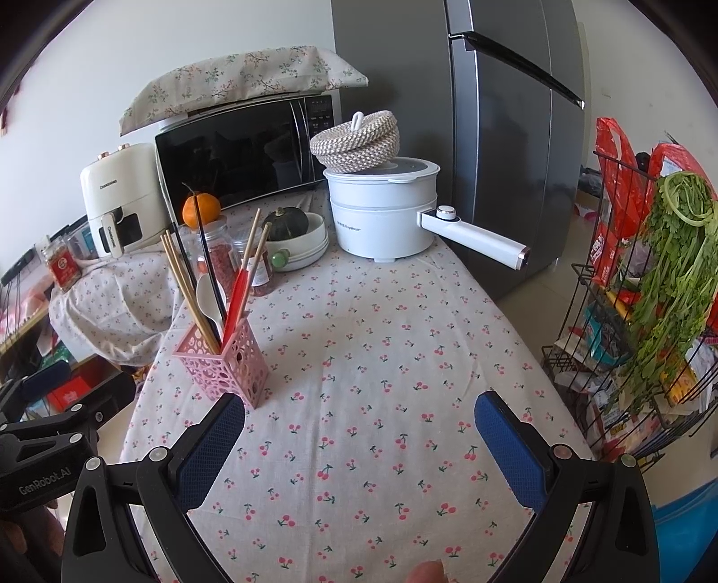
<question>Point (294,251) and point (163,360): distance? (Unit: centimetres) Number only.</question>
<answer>31.4</answer>
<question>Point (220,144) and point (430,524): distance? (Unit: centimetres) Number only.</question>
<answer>75.7</answer>
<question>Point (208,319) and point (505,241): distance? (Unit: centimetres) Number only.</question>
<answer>43.6</answer>
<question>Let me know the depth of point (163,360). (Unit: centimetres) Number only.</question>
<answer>37.3</answer>
